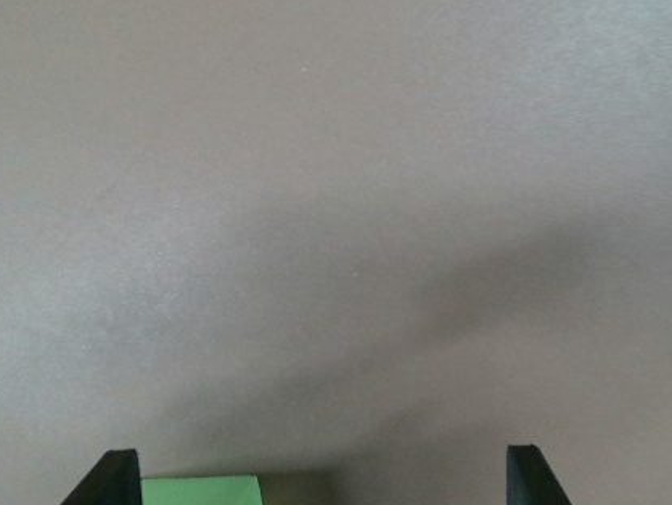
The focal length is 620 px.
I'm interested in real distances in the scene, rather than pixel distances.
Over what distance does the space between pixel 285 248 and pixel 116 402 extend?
101 mm

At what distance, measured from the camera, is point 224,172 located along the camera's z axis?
0.238 metres

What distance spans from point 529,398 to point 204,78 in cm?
16.9

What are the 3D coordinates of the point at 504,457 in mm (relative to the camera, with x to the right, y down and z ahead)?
(63, 76, 231)

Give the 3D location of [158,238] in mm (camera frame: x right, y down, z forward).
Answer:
(-70, -6, 249)

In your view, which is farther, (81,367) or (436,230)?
(81,367)

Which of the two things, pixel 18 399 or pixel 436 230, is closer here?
pixel 436 230

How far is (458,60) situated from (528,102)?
1.10 inches

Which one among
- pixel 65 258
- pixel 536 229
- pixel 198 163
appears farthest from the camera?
pixel 65 258

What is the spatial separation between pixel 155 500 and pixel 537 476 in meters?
0.177

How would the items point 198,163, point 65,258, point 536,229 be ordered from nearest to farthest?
point 536,229
point 198,163
point 65,258

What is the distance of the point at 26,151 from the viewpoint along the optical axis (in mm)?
257

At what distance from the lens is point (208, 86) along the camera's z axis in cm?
23.4

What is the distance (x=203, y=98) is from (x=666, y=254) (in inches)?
6.91

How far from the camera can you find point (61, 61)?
24.6 centimetres

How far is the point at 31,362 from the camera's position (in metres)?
0.273

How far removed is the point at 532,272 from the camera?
0.218 m

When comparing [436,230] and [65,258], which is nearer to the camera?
[436,230]

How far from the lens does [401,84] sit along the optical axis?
21.7 cm

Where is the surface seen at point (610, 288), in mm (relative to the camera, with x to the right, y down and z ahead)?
(96, 13, 212)

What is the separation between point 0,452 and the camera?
285mm

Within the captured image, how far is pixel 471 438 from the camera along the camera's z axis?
0.233m

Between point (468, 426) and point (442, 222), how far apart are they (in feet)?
0.254
